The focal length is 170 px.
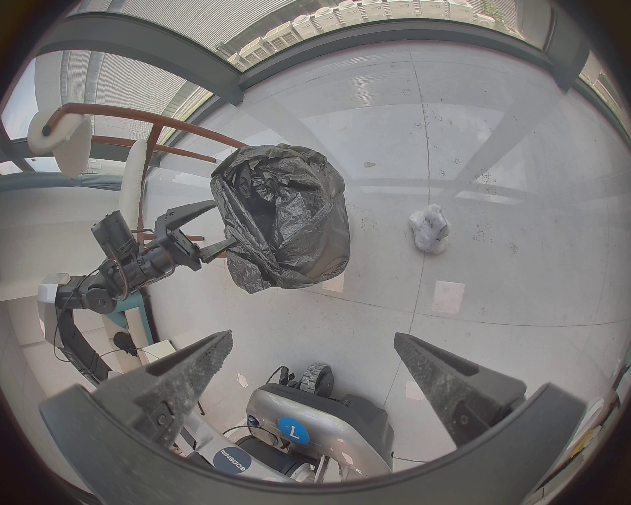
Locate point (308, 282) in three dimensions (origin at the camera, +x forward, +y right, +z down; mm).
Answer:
(288, -12, 51)

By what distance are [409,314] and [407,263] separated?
0.467ft

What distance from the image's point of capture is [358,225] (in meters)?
0.464

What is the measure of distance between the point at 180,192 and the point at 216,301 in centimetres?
81.1

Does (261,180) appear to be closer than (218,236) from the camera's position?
Yes

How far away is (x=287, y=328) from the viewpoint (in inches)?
24.15

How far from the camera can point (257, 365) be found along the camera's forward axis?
732 millimetres

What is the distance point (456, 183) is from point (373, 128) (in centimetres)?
27.8

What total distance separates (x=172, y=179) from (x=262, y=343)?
141.5 centimetres

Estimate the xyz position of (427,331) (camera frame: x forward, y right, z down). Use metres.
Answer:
(0.393, 0.311, 0.218)

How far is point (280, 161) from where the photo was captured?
0.274 meters

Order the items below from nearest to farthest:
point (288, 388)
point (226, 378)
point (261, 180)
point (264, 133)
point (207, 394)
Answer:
point (261, 180) → point (288, 388) → point (264, 133) → point (226, 378) → point (207, 394)

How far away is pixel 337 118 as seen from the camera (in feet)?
1.496

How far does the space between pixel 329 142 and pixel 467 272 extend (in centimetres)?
54.1

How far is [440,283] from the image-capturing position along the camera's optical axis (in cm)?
37.4

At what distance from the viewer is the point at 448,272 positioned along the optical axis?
14.32 inches

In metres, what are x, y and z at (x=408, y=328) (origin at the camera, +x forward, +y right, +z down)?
(0.416, 0.263, 0.213)

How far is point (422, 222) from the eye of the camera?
35.1 cm

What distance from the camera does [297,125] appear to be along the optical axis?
52.1 cm

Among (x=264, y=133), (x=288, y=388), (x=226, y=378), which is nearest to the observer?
(x=288, y=388)

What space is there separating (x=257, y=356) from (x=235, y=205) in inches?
29.64

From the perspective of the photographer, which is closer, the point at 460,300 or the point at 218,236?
the point at 460,300
